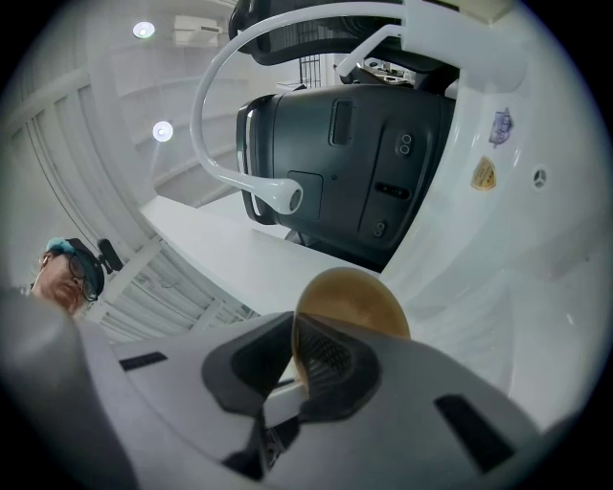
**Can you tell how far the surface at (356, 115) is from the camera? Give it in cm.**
26.9 cm

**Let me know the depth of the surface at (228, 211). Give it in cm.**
277.9 cm

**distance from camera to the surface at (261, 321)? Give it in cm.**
9.2 cm

